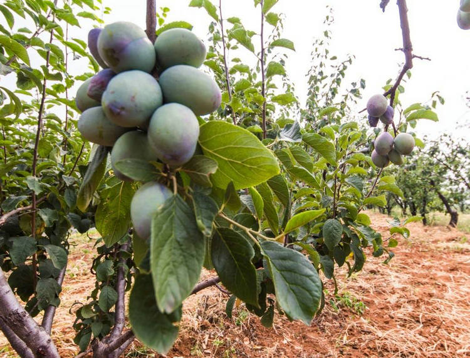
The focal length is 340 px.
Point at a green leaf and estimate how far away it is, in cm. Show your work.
Position in the image: (175, 253)
Edge pixels: (170, 312), (177, 194)
Size in the image = √((177 − 170)² + (312 − 194)²) = 118 px
Real size ≈ 8.6 cm
Distance from the camera = focal length × real size / size in the image = 340 × 8.6 / 118 = 24.8 cm
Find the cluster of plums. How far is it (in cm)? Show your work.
Position in the image: (145, 104)
Edge pixels: (136, 25), (147, 237)
Size in the image = √((147 − 136)² + (237 − 25)²) = 212 px
Real size ≈ 17.6 cm
Distance from the camera = focal length × real size / size in the image = 340 × 17.6 / 212 = 28.2 cm
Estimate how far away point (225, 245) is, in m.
0.32
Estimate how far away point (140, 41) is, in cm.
28.1
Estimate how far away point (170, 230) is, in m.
0.25
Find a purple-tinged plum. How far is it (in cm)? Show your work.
Position in the image: (173, 133)
Edge pixels: (172, 103), (175, 166)
Size in the image = √((175 − 172)² + (166 − 103)²) = 63 px
Real size ≈ 4.8 cm
Distance from the camera = focal length × real size / size in the image = 340 × 4.8 / 63 = 25.9 cm
